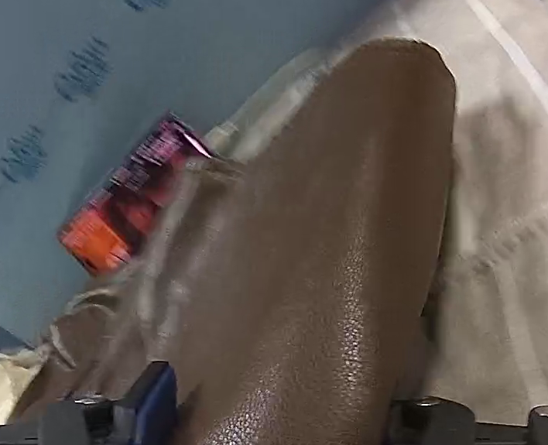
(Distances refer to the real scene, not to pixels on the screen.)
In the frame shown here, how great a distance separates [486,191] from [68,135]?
338 mm

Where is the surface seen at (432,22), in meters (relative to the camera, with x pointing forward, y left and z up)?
(0.310, -0.091, 0.115)

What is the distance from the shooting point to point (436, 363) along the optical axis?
6.01 inches

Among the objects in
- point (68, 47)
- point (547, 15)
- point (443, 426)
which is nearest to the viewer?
point (443, 426)

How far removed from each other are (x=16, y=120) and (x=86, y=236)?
109 millimetres

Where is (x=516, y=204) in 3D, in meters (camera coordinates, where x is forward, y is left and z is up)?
(0.169, -0.075, 0.006)

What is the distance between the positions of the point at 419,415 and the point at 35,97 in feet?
1.308

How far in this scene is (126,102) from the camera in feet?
1.373

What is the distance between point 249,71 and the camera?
41.7cm

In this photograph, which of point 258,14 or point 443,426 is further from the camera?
point 258,14

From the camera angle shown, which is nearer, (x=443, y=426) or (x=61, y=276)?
(x=443, y=426)

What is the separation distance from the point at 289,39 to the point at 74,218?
22.1 centimetres

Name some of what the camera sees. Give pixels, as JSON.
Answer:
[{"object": "jacket", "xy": [317, 278]}]

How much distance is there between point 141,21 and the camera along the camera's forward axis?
1.290ft

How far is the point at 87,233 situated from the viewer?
17.46 inches

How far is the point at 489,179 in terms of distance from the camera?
0.185 m

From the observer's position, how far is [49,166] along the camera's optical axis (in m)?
0.435

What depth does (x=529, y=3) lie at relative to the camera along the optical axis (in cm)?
21.2
